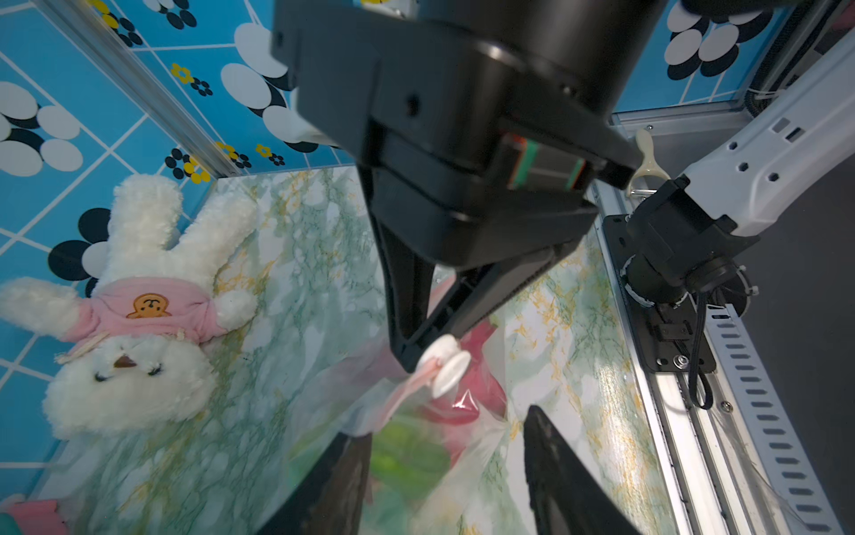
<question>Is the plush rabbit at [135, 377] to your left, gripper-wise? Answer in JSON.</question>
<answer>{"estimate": true}</answer>
